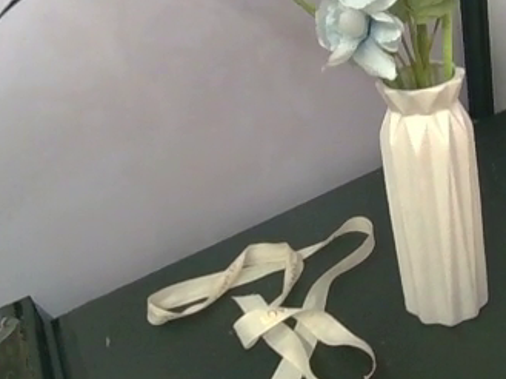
Is the pixel column number of the vase higher than that of the image's centre column? yes
Of the two sideways gaps around the vase, is the gap to the left border the larger one? yes
